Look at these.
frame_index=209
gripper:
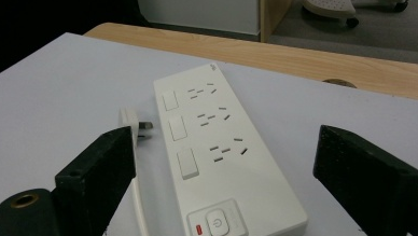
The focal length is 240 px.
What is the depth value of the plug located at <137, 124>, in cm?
approximately 23.9 cm

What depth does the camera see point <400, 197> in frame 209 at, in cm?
approximately 6.5 cm

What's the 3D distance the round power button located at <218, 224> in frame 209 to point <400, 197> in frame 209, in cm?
approximately 12.0 cm

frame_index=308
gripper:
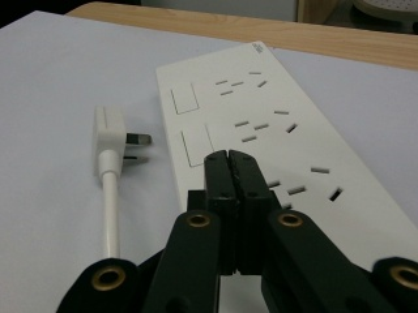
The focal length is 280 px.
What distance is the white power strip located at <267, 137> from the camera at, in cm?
approximately 14.7 cm

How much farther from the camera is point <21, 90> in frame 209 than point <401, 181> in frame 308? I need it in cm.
23.6 cm

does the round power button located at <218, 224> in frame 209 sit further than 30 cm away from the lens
no

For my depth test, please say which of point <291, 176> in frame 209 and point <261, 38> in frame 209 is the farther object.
point <261, 38> in frame 209

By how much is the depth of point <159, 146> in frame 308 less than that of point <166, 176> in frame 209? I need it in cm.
3.4 cm

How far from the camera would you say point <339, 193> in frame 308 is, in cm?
approximately 12.2 cm

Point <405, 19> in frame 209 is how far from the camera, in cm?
approximately 145.4 cm

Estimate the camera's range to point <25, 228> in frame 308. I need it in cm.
approximately 16.3 cm

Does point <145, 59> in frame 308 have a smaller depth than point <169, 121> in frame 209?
no

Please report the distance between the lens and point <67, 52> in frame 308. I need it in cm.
approximately 31.8 cm

